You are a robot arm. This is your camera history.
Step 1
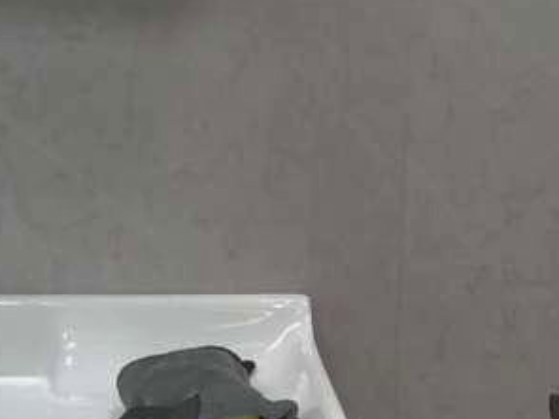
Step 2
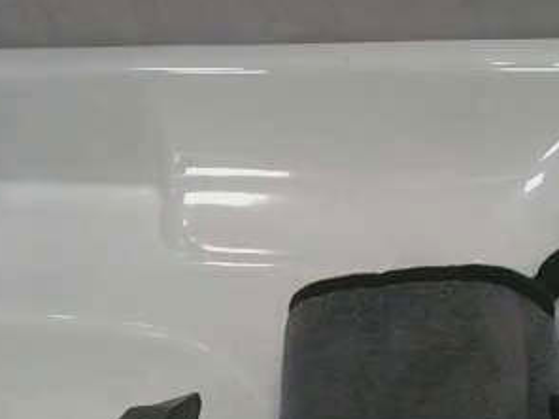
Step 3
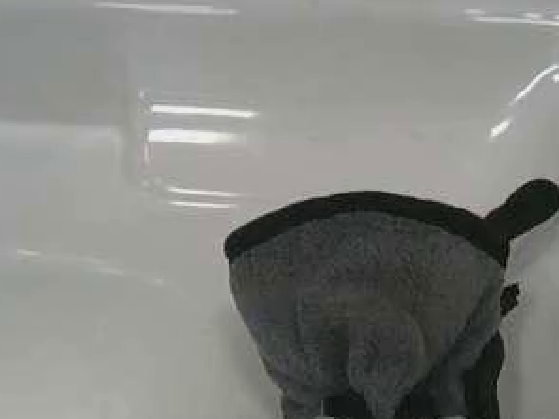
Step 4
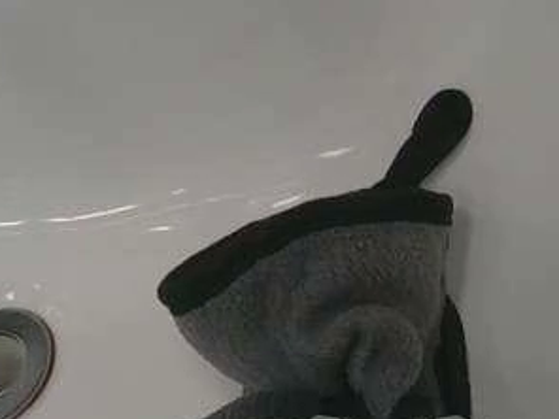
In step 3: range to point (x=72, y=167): 15.1 inches.
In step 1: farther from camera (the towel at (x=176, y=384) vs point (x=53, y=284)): Point (x=53, y=284).
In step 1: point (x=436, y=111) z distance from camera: 27.1 inches.
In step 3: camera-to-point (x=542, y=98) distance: 12.8 inches.
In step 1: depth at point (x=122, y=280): 27.0 inches.
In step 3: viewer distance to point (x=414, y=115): 13.8 inches.
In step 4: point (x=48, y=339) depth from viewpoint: 12.7 inches.
